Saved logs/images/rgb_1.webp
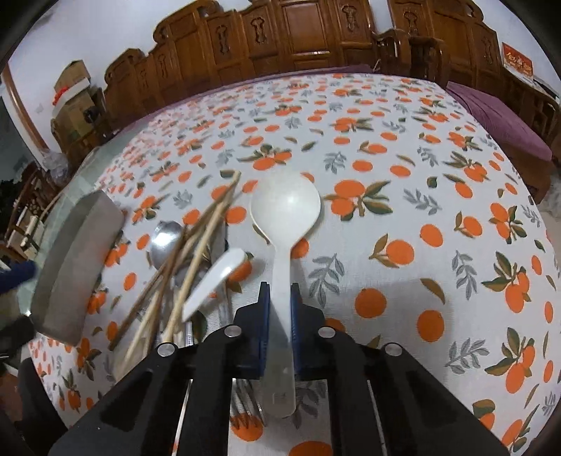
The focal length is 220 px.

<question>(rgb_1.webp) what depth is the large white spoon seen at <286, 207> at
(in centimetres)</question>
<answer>17.9 centimeters</answer>
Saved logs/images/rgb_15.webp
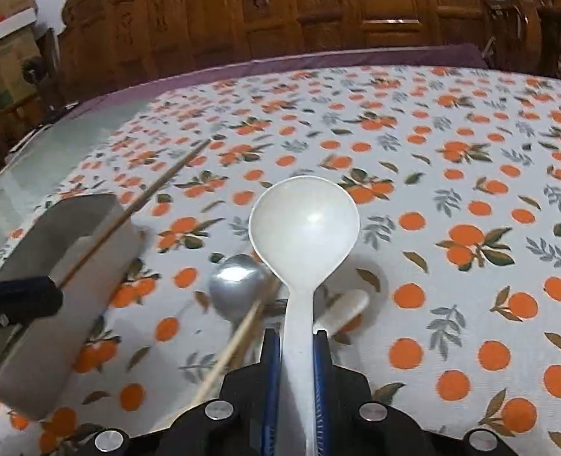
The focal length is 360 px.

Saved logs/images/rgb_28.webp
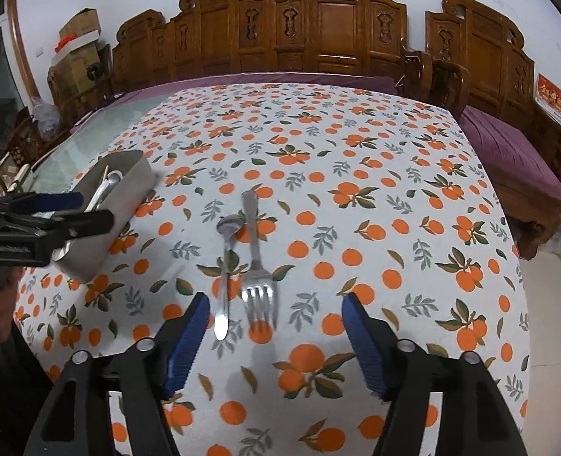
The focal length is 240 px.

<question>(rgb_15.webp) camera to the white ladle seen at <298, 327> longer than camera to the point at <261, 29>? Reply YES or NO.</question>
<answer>NO</answer>
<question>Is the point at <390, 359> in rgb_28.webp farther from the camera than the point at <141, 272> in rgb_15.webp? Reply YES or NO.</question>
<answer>NO</answer>
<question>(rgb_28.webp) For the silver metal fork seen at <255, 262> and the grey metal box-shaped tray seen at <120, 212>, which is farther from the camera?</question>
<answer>the grey metal box-shaped tray</answer>
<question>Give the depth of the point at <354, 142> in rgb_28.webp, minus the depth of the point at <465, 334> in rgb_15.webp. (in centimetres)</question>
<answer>18.0 centimeters</answer>
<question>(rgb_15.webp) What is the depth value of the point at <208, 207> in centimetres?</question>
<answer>34.7 centimeters</answer>
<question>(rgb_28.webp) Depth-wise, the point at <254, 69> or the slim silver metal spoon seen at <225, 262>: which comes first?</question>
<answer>the slim silver metal spoon seen at <225, 262></answer>
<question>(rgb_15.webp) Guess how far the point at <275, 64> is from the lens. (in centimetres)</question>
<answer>111.8 centimeters</answer>
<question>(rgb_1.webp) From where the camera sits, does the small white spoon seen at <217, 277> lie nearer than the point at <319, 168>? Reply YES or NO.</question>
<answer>YES</answer>
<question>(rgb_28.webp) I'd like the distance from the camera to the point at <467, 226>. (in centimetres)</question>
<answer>24.2 centimeters</answer>
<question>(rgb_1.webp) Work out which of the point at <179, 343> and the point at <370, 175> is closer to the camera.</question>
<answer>the point at <179, 343></answer>
